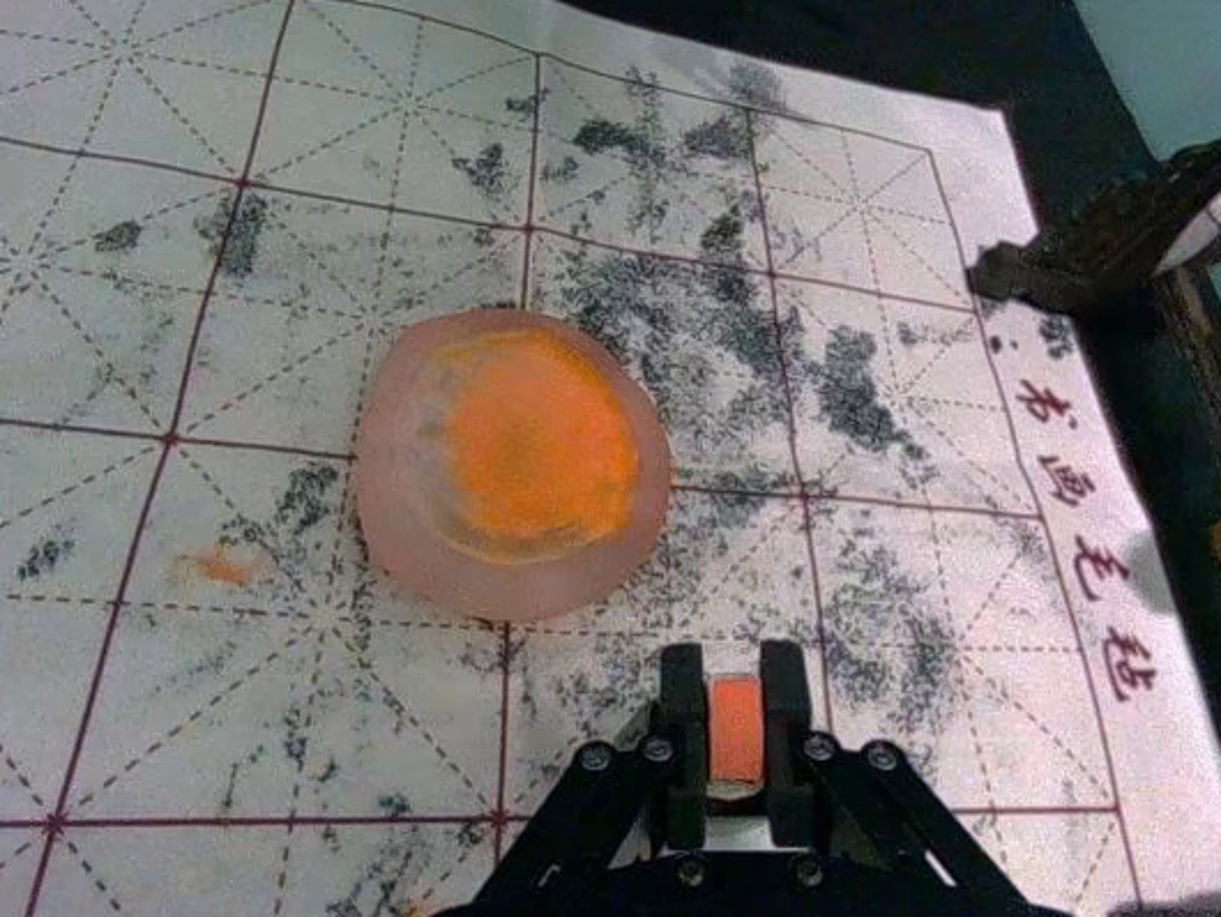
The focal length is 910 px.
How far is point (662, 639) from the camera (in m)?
0.272
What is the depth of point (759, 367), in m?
0.340
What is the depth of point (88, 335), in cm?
26.4
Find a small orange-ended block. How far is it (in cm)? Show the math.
Location: (736, 715)
Opposite edges: (737, 676), (737, 782)
Size in pixels = 782 − 676 = 106 px
Physical size ≈ 1.7 cm
Depth = focal length × physical size / size in pixels = 910 × 1.7 / 106 = 14.6 cm
